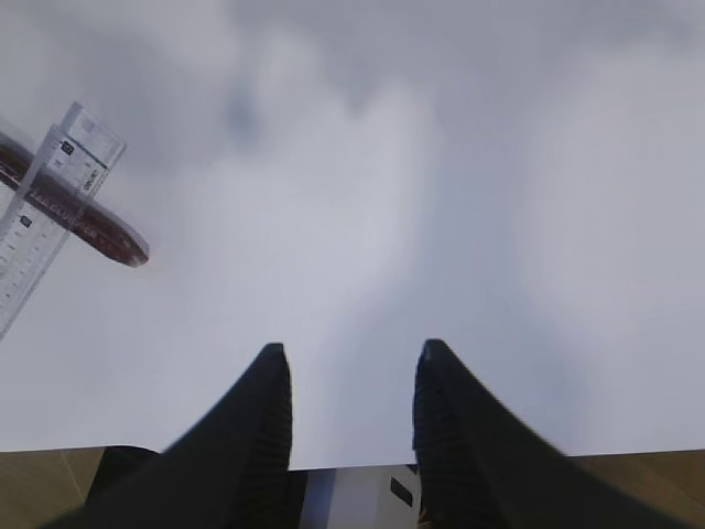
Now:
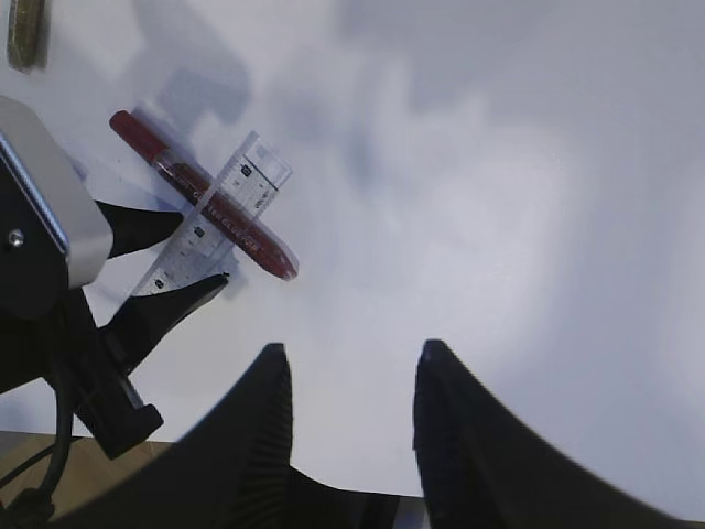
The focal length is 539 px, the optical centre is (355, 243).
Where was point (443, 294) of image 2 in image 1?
[305, 267]
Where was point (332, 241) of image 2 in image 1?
[181, 221]
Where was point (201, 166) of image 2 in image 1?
[18, 144]
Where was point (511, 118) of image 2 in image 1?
[355, 79]
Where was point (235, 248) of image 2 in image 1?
[70, 236]
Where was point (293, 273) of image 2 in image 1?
[142, 258]
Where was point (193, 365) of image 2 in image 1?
[43, 367]
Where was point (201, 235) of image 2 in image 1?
[28, 224]
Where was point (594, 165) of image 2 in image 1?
[439, 126]
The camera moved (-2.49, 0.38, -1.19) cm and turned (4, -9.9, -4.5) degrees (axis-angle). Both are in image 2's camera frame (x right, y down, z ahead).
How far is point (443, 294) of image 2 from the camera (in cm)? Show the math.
In image 1: (305, 267)
Lens distortion: small
With the camera's turn undone = (305, 267) rotated by (-4, 9.9, 4.5) degrees = (395, 305)
Disparity in x = 395 − 443 = -48 px
Pixels from centre = 395 − 355 = 40 px
Depth = (focal length × move right − pixels from centre × move ahead) / disparity = (539 × (-2.49) − 40 × (-1.19)) / (-48) = (-1342.11 − (-47.6)) / (-48) = -1294.51 / (-48) = 27.0 cm
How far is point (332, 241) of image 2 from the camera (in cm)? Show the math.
In image 1: (181, 221)
Lens distortion: small
With the camera's turn undone = (181, 221) rotated by (-4, 9.9, 4.5) degrees = (280, 249)
Disparity in x = 280 − 332 = -52 px
Pixels from centre = 280 − 355 = -75 px
Depth = (focal length × move right − pixels from centre × move ahead) / disparity = (539 × (-2.49) − (-75) × (-1.19)) / (-52) = (-1342.11 − 89.25) / (-52) = -1431.36 / (-52) = 27.5 cm
